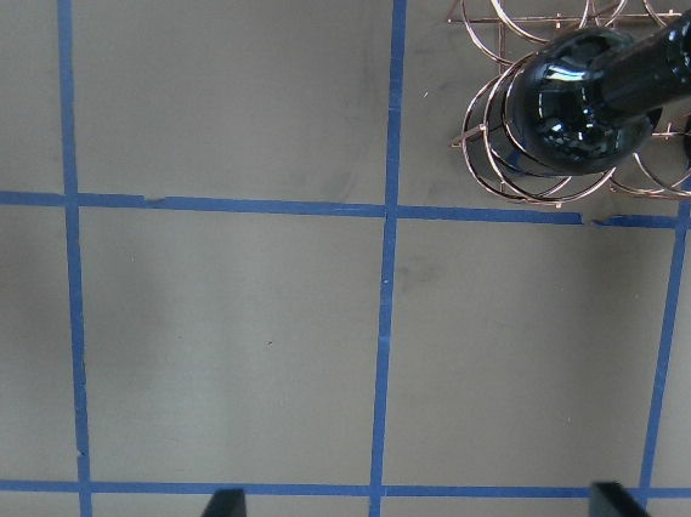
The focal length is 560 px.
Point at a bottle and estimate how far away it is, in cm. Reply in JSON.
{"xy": [581, 106], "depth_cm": 25.9}
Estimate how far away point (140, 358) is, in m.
0.454
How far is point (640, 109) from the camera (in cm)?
23.3
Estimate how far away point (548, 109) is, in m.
0.271
